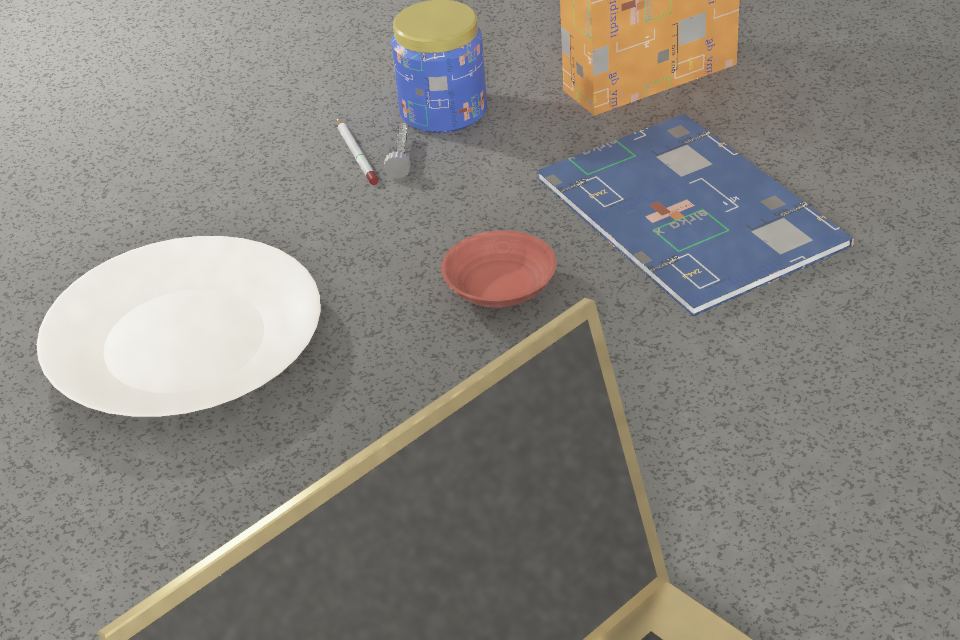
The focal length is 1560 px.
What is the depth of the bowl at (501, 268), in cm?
127.3
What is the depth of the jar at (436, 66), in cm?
142.0
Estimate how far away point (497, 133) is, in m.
1.46
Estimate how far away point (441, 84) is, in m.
1.43
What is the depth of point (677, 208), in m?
1.33
